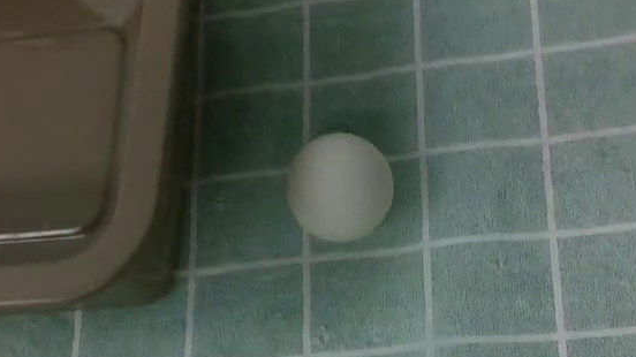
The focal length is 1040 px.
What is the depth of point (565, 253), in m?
0.388
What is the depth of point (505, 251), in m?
0.392
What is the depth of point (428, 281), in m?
0.395
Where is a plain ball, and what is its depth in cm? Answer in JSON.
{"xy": [340, 187], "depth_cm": 38.1}
